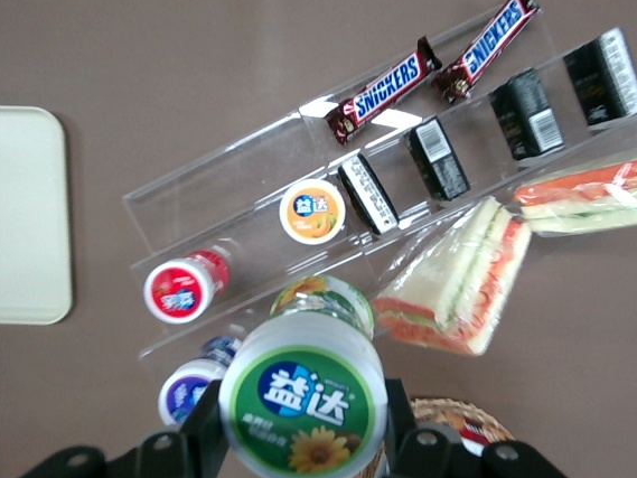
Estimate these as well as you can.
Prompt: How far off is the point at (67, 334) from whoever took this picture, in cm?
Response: Around 56.3 centimetres

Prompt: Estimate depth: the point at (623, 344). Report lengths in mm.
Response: Around 523 millimetres

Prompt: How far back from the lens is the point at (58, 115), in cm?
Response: Around 53.8 centimetres

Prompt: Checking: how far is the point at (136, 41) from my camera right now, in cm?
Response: Around 52.5 centimetres

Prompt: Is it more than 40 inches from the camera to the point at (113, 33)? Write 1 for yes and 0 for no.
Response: 0

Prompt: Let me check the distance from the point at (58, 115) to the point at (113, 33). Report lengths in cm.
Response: Around 12.1 centimetres

